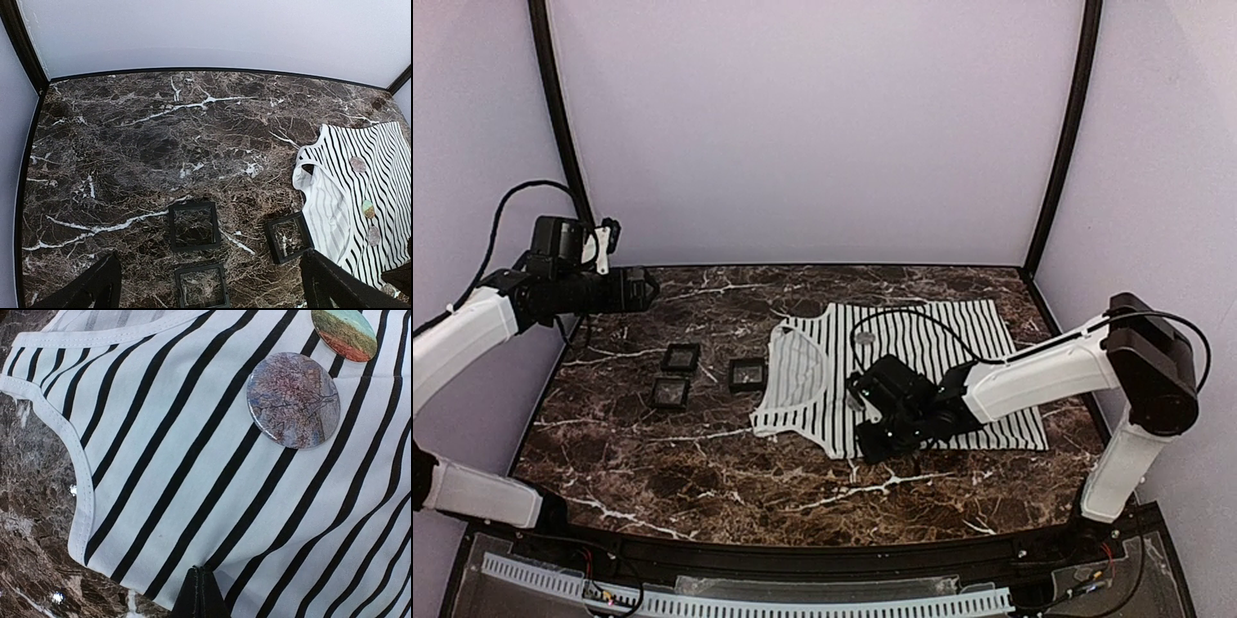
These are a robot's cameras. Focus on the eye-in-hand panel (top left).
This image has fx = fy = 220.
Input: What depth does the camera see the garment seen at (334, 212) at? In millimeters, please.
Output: 350 mm.
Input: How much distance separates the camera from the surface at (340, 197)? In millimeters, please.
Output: 367 mm.
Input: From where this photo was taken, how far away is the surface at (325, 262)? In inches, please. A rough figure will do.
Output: 3 in.
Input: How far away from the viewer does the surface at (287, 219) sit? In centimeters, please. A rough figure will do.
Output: 31 cm.
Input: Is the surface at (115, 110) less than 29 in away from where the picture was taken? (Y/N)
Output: Y.
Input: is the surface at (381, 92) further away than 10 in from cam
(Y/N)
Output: Y.
